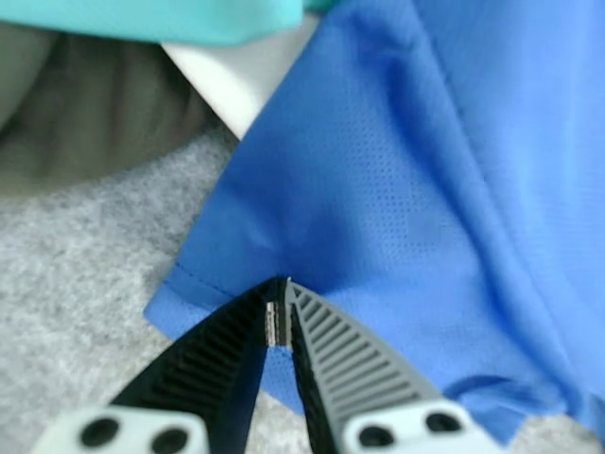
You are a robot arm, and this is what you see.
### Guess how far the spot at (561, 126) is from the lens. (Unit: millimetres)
109 mm

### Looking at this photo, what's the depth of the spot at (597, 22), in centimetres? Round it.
10 cm

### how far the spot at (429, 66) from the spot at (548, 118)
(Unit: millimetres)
35 mm

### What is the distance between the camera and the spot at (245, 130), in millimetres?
106 mm

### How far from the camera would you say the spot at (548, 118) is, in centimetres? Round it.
11 cm

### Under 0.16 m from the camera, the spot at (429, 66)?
yes

